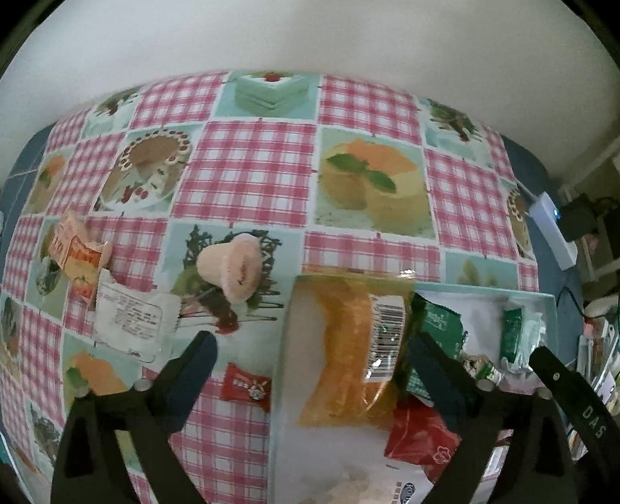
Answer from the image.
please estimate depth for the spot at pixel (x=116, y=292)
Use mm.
149 mm
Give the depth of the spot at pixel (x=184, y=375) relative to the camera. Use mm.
71 mm
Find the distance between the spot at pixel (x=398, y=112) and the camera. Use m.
0.251 m
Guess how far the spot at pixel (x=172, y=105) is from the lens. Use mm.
232 mm
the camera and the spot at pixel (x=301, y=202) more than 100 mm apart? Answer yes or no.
Yes
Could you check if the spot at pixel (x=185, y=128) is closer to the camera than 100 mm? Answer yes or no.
No
